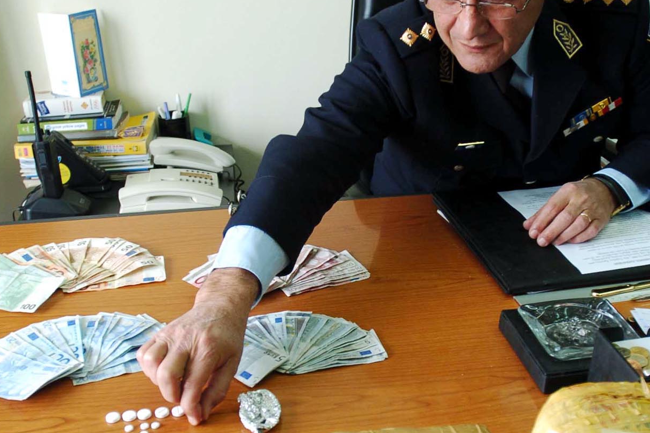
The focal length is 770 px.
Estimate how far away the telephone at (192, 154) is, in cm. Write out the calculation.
Edges: (148, 149), (235, 160)
Physical span across the view ≈ 20.2 cm
Apparent span = √((235 - 148)² + (160 - 149)²) = 88 px
Distance from the camera = focal length · physical span / apparent span = 770 · 20.2 / 88 = 176.8 cm
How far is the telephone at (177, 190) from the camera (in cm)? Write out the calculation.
Edges: (118, 196), (221, 189)
Physical span across the view ≈ 21.7 cm
Apparent span = √((221 - 118)² + (196 - 189)²) = 103 px
Distance from the camera = focal length · physical span / apparent span = 770 · 21.7 / 103 = 162.2 cm
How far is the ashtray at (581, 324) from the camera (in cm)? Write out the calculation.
Edges: (518, 309), (634, 335)
Physical span across the view ≈ 14.0 cm
Apparent span = √((634 - 518)² + (335 - 309)²) = 119 px
Distance from the camera = focal length · physical span / apparent span = 770 · 14.0 / 119 = 90.6 cm
